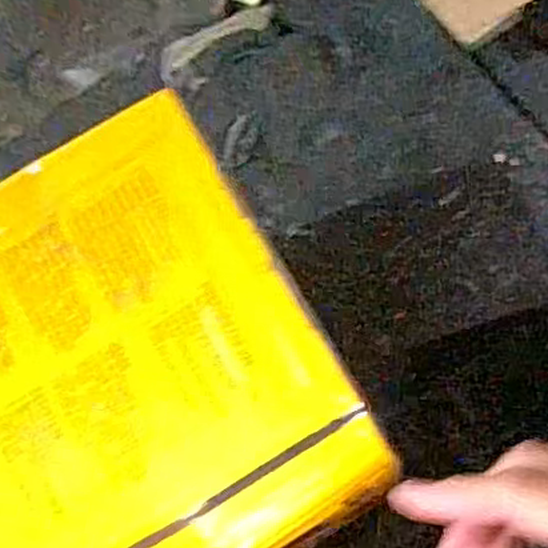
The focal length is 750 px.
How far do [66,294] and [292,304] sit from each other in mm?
118

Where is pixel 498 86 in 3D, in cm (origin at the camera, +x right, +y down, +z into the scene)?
(19.4, -16.1, 65.1)

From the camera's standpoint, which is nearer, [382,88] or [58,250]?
[58,250]

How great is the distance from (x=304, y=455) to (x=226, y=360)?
6.0 cm

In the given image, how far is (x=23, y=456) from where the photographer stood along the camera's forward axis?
1.198ft

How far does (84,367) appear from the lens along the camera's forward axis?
379 millimetres

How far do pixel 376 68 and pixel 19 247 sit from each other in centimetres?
39.2

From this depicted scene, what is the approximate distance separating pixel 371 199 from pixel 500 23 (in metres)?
0.183

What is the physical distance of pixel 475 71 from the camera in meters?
0.657

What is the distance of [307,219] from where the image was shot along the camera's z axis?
24.33 inches

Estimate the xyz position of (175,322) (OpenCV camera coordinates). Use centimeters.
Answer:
(-4.8, 2.4, 37.4)

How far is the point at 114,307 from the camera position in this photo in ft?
1.264

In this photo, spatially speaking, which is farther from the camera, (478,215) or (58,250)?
(478,215)

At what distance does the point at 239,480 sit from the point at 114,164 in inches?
7.02

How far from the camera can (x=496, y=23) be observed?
632mm

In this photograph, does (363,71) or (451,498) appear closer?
(451,498)

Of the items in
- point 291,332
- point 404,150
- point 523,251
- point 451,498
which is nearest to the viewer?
point 451,498

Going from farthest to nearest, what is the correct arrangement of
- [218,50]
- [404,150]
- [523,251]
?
[218,50]
[404,150]
[523,251]

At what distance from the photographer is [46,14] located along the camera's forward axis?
2.686ft

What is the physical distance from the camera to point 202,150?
1.304 feet

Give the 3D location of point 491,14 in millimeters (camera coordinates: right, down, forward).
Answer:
(182, -214, 634)

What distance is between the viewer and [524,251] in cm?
57.9

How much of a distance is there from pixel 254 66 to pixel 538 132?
259 mm
